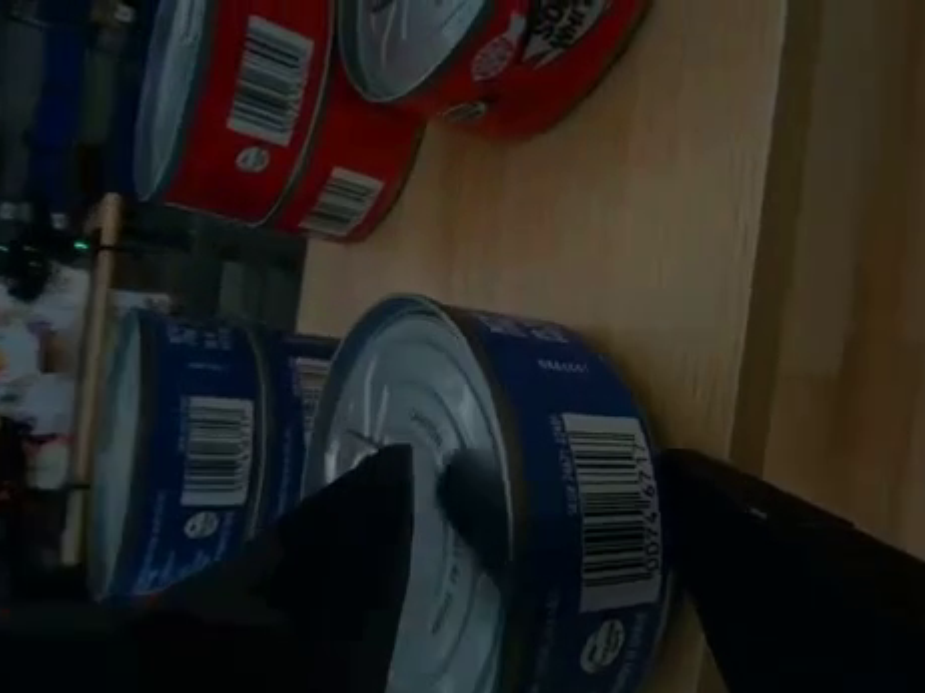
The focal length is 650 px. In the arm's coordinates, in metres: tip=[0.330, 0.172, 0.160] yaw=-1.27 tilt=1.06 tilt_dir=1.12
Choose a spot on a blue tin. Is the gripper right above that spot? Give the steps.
Blue tin: pixel (511, 511)
Where the gripper would land: (554, 479)
Gap right in the picture ≈ 0.009 m, ignoring height (the point only appears left of the landing spot because of the viewpoint)
Gap up in the picture ≈ -0.006 m
Picture right, in the arm's axes = (cos(yaw), sin(yaw)) = (cos(-1.27), sin(-1.27)) = (0.296, -0.955)
Picture up, in the arm's axes = (-sin(yaw), cos(yaw)) = (0.955, 0.296)
Move = gap right · picture right + gap up · picture up = 0.009 · (0.296, -0.955) + (-0.006) · (0.955, 0.296) = (-0.003, -0.010) m
Target = tip + move = (0.330, 0.172) + (-0.003, -0.010) = (0.327, 0.162) m
Length of the move = √((-0.003)² + (-0.010)²) = 0.010 m
Lined up (within 0.02 m)? 0.010 < 0.02, so yes
